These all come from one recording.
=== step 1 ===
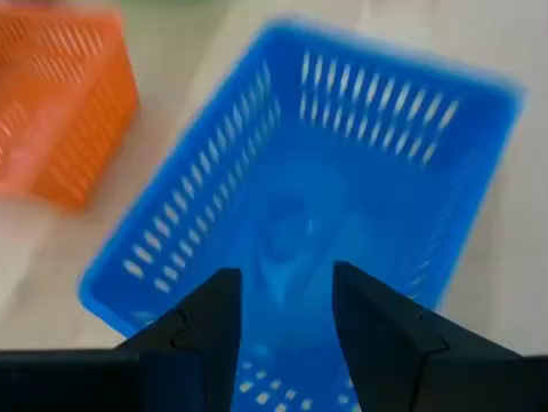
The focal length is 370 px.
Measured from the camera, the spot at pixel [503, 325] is seventeen centimetres away.
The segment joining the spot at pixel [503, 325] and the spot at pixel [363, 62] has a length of thirteen centimetres.
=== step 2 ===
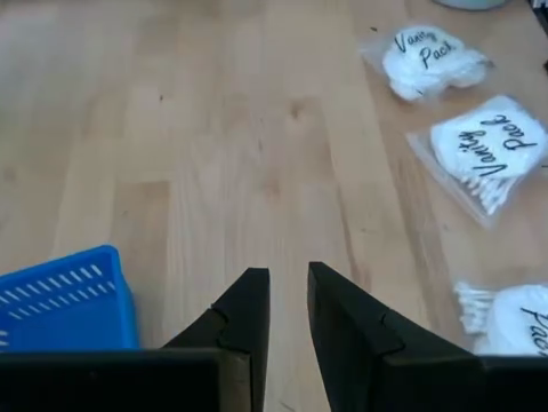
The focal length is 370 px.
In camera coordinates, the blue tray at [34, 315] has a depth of twenty-six centimetres.
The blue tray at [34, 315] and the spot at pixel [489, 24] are forty-nine centimetres apart.
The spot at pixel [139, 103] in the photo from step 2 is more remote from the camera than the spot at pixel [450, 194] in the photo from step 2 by five centimetres.
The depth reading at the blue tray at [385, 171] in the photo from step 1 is twenty centimetres.
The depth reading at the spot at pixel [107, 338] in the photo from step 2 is twenty-five centimetres.
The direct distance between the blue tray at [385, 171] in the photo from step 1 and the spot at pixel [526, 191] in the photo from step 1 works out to seven centimetres.
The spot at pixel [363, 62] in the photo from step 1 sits eighteen centimetres from the camera.
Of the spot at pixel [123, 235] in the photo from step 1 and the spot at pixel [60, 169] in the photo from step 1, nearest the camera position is the spot at pixel [123, 235] in the photo from step 1.
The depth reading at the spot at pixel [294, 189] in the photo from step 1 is twenty centimetres.
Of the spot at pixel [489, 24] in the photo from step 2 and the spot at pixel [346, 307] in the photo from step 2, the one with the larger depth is the spot at pixel [489, 24] in the photo from step 2.
